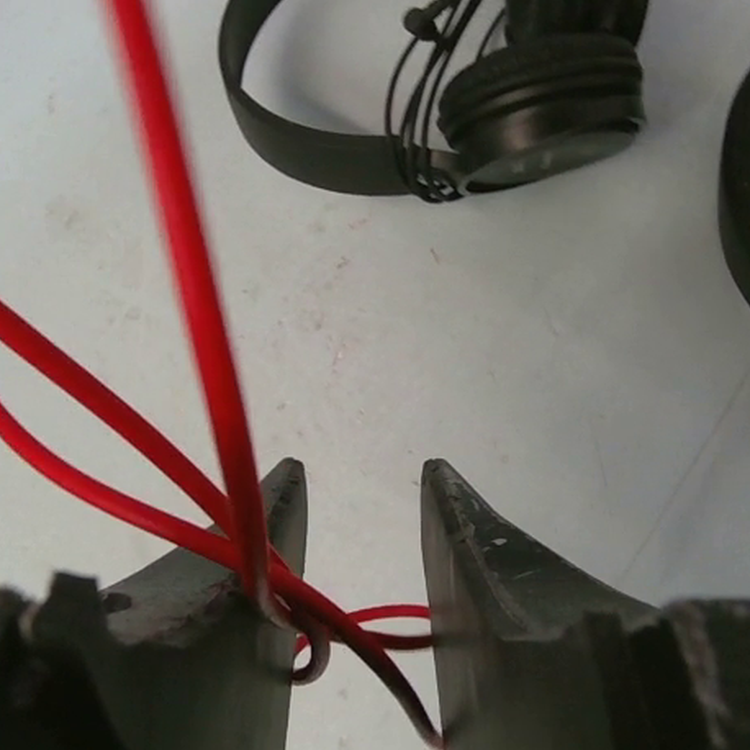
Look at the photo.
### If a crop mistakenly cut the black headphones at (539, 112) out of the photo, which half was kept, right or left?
Left.

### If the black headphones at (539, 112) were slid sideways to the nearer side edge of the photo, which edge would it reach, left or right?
Right.

